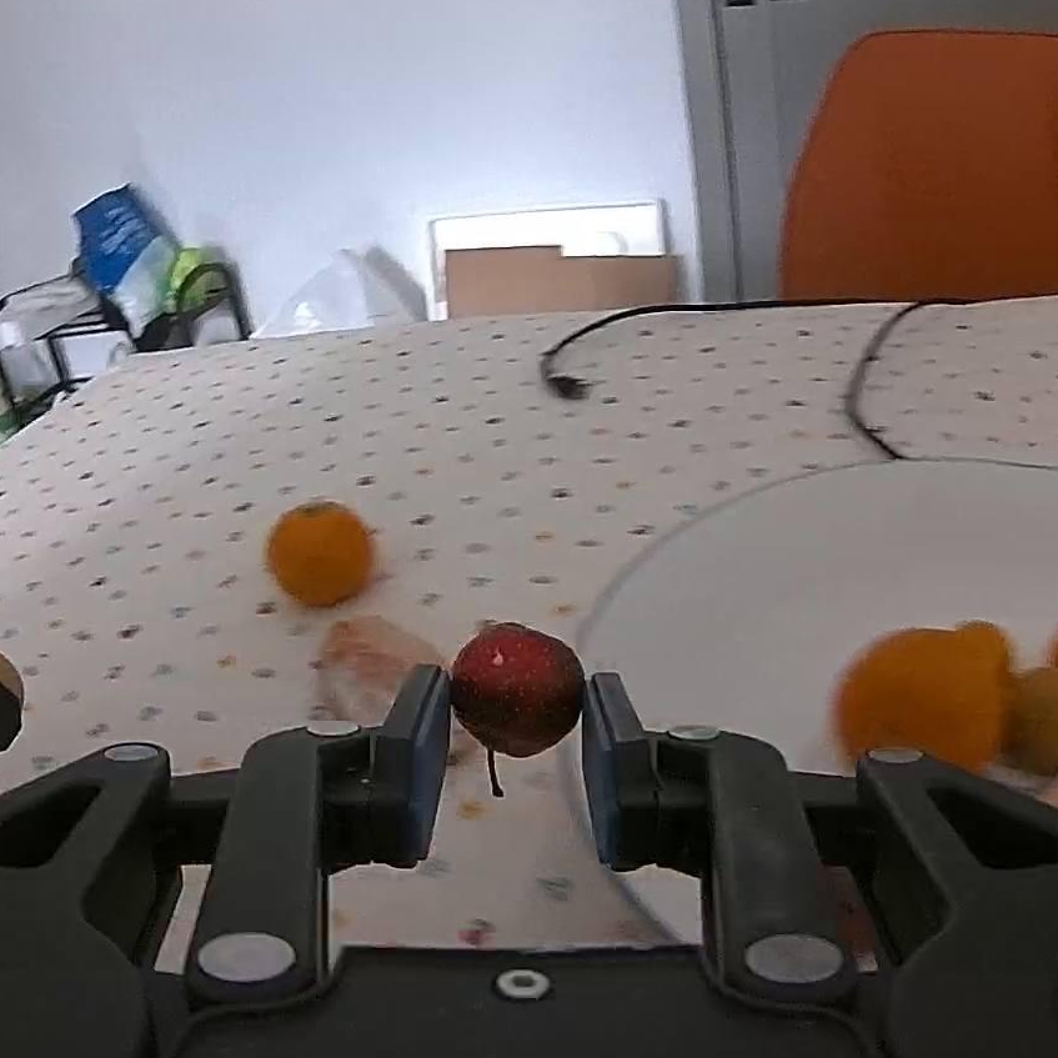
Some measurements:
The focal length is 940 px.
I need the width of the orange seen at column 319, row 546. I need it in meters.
That'd be about 0.04m.
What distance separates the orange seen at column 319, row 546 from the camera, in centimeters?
Depth: 32cm.
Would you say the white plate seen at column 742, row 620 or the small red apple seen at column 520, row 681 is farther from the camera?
The white plate, by depth.
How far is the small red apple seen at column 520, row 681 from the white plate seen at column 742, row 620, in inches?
Best guess: 6in.
